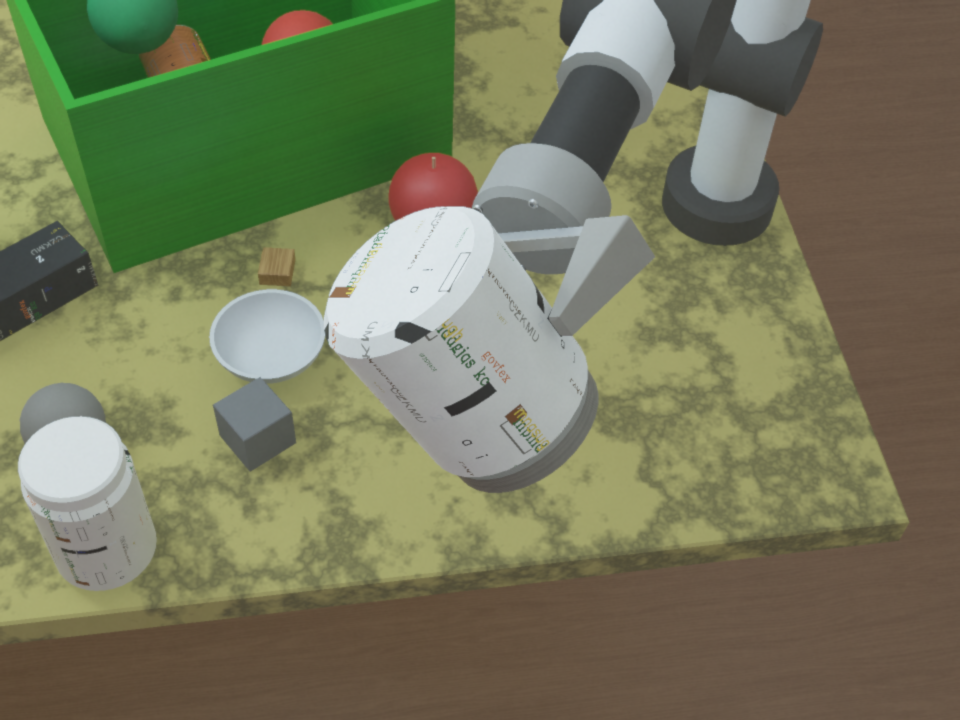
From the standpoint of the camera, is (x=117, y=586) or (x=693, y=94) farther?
(x=693, y=94)

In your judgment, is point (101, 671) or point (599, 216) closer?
point (599, 216)

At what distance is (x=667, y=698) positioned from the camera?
151.4 centimetres

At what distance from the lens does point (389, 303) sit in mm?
549

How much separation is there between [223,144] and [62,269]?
0.154 metres

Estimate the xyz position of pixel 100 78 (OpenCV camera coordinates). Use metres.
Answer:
(-0.328, -0.243, 1.122)

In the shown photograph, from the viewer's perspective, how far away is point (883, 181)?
2054 millimetres

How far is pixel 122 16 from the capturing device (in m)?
1.000

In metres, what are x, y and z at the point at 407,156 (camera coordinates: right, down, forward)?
(-0.061, -0.171, 1.089)

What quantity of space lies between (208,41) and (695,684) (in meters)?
0.909

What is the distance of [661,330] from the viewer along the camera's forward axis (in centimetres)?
101.0

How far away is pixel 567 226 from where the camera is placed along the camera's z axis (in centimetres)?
60.9

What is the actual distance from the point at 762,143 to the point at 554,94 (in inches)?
9.33

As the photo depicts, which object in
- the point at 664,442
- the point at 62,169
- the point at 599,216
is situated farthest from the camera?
the point at 62,169

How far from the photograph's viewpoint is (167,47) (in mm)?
1057

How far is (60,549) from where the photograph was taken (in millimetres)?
813

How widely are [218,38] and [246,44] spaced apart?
0.029 meters
